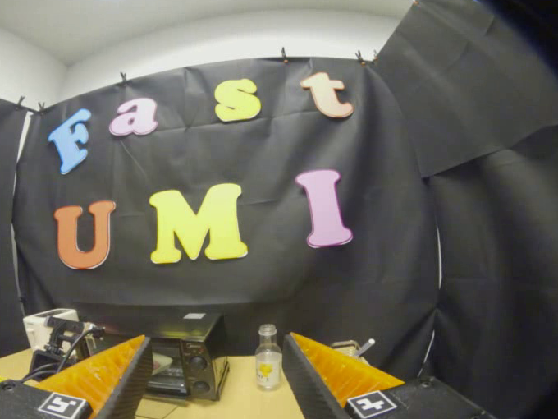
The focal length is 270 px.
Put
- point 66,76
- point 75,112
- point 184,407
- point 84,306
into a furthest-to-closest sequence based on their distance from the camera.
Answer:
point 66,76 > point 75,112 > point 84,306 > point 184,407

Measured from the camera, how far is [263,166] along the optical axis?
101.8 centimetres

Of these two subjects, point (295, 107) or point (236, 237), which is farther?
point (295, 107)

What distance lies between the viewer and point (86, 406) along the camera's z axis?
4.6 centimetres

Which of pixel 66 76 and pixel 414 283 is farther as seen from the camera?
pixel 66 76

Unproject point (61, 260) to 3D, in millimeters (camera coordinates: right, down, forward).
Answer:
(-932, 237, 835)

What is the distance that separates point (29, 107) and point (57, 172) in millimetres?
770

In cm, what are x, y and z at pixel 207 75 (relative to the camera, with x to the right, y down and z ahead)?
(-30.9, -77.1, 114.3)

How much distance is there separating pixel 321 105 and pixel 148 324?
115.0 centimetres

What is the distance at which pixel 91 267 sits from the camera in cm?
84.7

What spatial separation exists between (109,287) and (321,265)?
824 millimetres

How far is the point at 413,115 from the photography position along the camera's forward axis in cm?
101.1

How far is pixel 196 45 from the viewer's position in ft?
4.954

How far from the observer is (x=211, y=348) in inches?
18.16

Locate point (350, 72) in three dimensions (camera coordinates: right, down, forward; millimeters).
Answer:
(429, -820, 1215)

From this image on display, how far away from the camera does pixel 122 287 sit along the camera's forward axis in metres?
0.842

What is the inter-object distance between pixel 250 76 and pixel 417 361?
1619 mm

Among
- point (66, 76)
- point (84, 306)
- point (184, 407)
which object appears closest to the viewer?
point (184, 407)

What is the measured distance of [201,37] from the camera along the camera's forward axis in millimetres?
1520

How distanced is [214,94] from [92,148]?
2.128 feet

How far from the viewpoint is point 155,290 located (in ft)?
2.805

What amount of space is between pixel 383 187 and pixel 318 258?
41.2 centimetres

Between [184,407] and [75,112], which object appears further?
[75,112]
